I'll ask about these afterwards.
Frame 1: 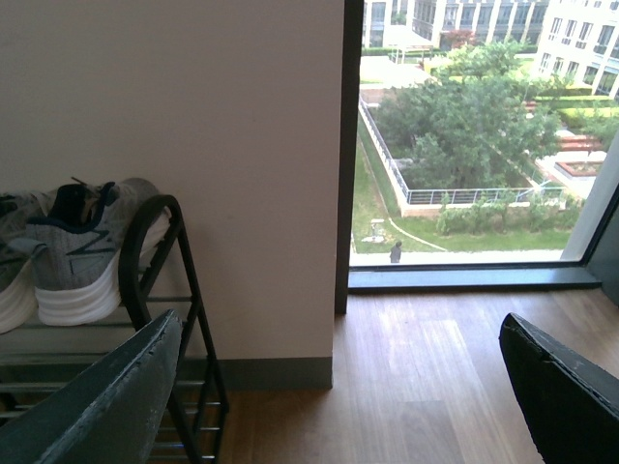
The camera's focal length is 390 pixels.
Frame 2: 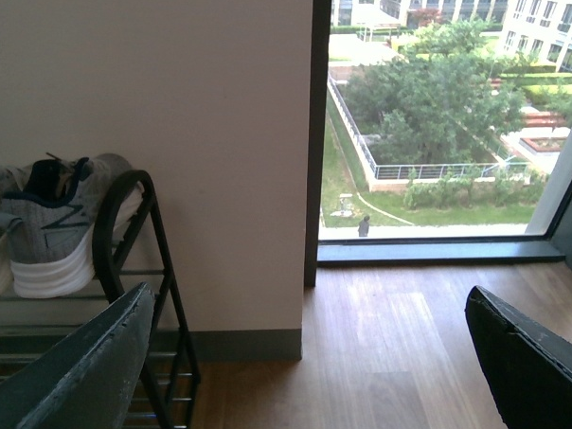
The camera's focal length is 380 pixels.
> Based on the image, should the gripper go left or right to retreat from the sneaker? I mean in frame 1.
right
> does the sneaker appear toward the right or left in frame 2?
left
